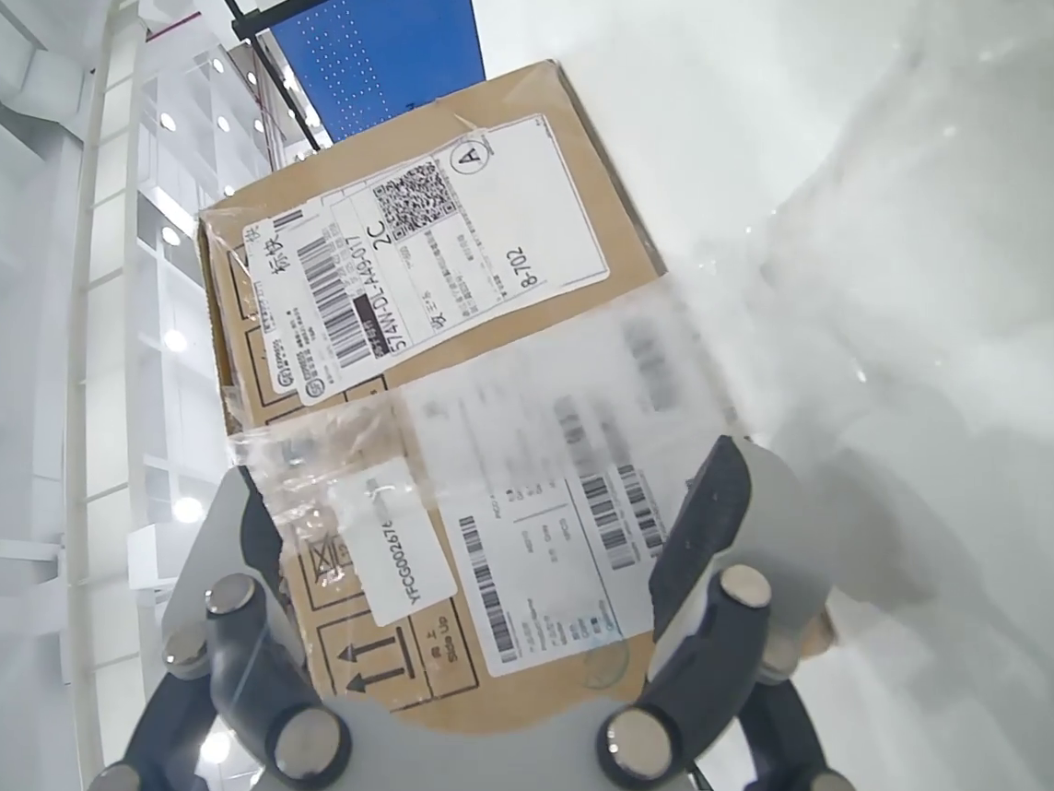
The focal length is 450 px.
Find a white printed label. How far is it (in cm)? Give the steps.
Position in the image: (399, 560)
Edges: (363, 471), (417, 609)
Size in pixels = sqrt((417 - 363)^2 + (609 - 471)^2) = 148 px
Actual size ≈ 4.8 cm
Distance from the camera = focal length * actual size / size in pixels = 450 * 4.8 / 148 = 14.6 cm
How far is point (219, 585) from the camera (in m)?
0.081
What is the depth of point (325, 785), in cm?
5.3
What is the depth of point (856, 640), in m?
0.117
